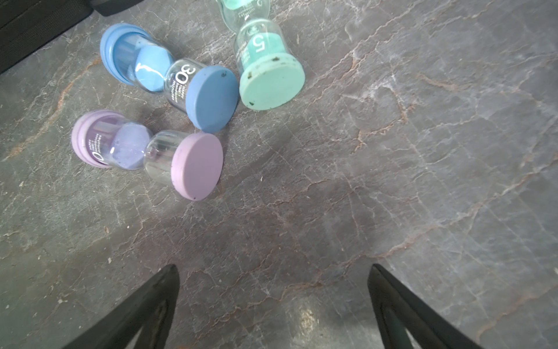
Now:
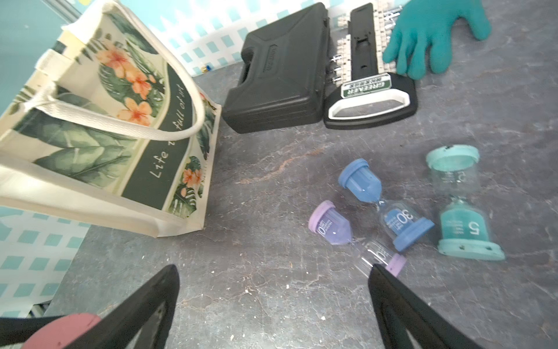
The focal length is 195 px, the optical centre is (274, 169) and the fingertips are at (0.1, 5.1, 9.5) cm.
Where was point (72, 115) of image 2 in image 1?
out of view
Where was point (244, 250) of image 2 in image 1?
[42, 249]
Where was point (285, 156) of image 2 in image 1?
[61, 84]
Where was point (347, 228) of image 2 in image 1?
[136, 135]
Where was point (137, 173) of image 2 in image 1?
out of view
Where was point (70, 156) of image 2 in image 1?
out of view
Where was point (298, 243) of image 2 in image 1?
[108, 195]
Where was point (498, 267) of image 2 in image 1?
[313, 96]
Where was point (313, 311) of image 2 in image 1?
[146, 271]
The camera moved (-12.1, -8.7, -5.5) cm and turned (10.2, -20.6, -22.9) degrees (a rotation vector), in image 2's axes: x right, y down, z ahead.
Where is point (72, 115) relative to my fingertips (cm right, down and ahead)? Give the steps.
In image 1: out of view, so can't triangulate
Depth by eye ≈ 19.9 cm
Right of the camera ≈ -20.7 cm
Down from the camera ≈ -5.1 cm
Offset = (right, down, depth) - fingertips = (-20.7, -5.1, 19.9) - (0.1, 5.1, 9.5) = (-20.8, -10.2, 10.4) cm
Between the fingers? no
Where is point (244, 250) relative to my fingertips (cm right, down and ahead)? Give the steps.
In image 1: (42, 249)
Lens distortion: small
With the camera's turn undone = (42, 249) rotated by (-10.2, 20.6, 22.9) degrees = (144, 198)
Shift in x = 144 - 244 = -100 px
Pixels from centre = 144 - 274 = -130 px
Depth = (focal length × move right - pixels from centre × move ahead) / shift = (195 × (-12.1) - (-130) × (-5.5)) / (-100) = (-2359.5 - 715) / (-100) = -3074.5 / (-100) = 30.7 cm
Right of the camera ≈ -4.7 cm
Down from the camera ≈ 12.0 cm
Offset = (right, down, depth) - fingertips = (-4.7, 12.0, 30.7) - (0.1, 5.1, 9.5) = (-4.8, 6.9, 21.2) cm
Between the fingers? no
